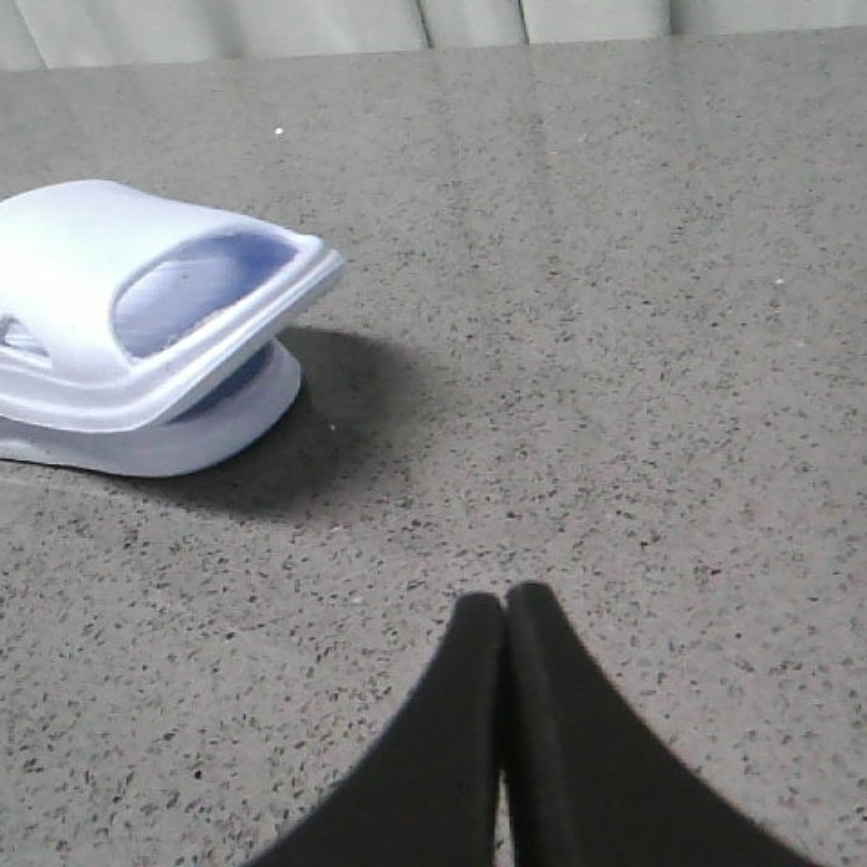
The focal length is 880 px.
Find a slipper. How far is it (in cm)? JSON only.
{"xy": [96, 306], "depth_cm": 26.5}
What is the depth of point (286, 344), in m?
0.387
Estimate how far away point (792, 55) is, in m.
0.505
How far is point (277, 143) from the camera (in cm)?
55.7
